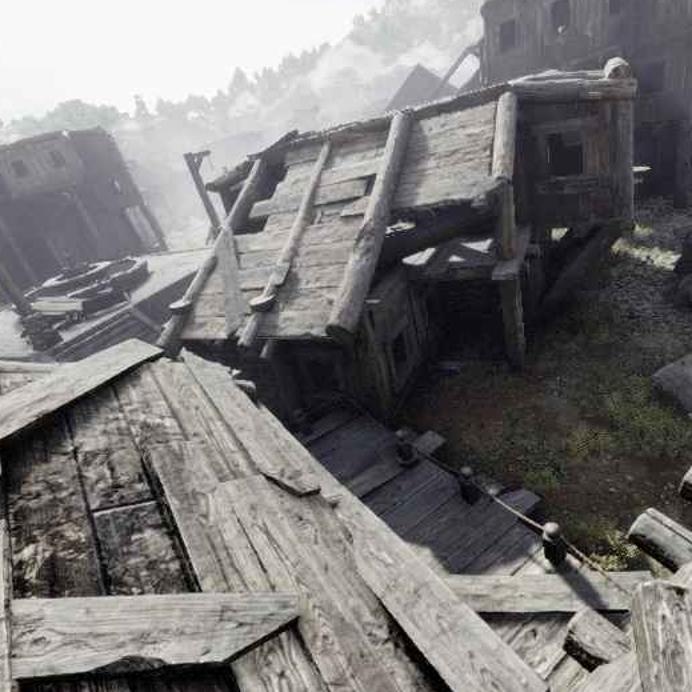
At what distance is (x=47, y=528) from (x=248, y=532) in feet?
3.78

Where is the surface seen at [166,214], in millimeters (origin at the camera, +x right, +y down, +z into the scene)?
(-22307, -16421, 55951)

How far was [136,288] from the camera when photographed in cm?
2109

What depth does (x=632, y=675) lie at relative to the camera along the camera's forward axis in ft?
6.50

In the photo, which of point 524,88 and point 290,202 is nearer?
point 524,88

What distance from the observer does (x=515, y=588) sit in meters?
5.28

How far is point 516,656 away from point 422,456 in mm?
5854

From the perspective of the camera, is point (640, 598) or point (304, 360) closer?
point (640, 598)

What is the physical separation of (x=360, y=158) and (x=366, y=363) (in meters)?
5.33

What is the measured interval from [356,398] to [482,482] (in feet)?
11.1

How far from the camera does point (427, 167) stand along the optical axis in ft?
30.8

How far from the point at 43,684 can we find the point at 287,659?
1.07 m

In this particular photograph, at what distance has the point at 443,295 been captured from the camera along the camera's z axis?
40.7 ft

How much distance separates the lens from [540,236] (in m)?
10.4

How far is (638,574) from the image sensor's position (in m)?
5.05

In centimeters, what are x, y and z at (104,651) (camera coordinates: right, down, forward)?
(-111, 142, 200)

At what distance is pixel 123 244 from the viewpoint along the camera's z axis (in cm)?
3628

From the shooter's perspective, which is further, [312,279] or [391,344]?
[391,344]

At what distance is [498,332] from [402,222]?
436 cm

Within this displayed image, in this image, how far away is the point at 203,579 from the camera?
2470 millimetres

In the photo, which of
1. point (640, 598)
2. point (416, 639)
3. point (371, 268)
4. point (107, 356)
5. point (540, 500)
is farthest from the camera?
point (371, 268)

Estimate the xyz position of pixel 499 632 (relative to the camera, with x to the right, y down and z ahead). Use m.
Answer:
(1.89, 3.52, 4.96)

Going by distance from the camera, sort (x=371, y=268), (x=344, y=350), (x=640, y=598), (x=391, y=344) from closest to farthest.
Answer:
(x=640, y=598), (x=371, y=268), (x=344, y=350), (x=391, y=344)
